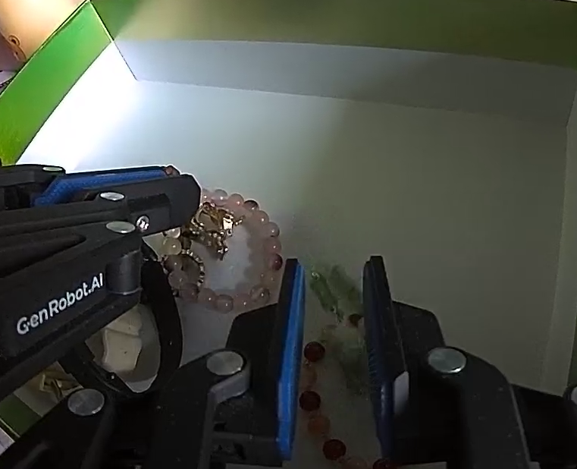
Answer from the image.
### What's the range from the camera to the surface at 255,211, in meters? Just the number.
0.210

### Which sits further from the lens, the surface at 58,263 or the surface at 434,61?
surface at 434,61

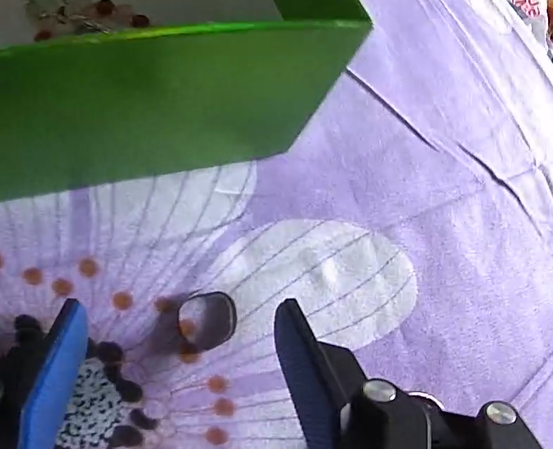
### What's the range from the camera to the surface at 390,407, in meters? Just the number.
0.077

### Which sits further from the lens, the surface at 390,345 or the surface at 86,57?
surface at 390,345

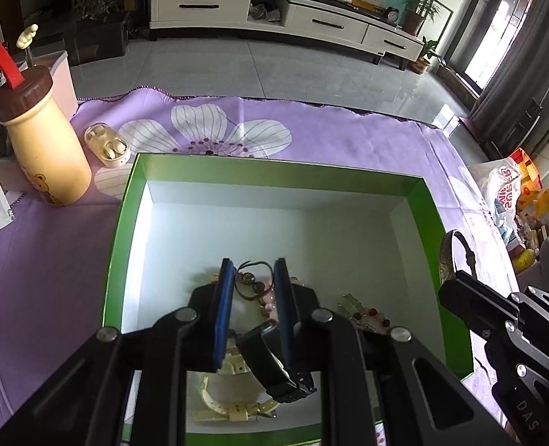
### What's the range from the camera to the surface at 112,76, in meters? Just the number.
0.970

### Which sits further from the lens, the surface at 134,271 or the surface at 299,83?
surface at 299,83

